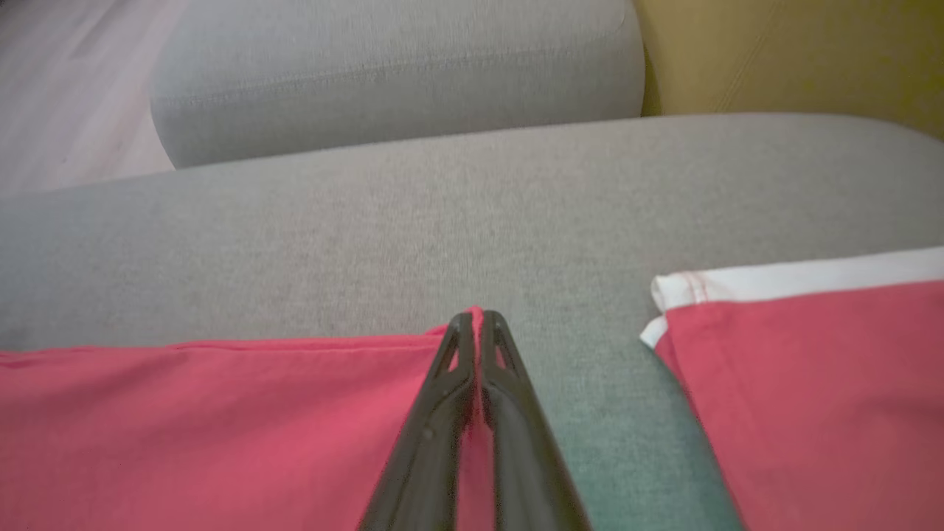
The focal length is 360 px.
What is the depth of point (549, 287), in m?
0.17
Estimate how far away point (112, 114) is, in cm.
94.5
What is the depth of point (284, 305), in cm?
17.9
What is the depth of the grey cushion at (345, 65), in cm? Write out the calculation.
Real span ≈ 50.8 cm
Edge pixels: (153, 87), (638, 33)
Apparent span = √((638 - 153)² + (87 - 33)²) = 488 px
Distance = focal length · real span / apparent span = 360 · 50.8 / 488 = 37.5 cm
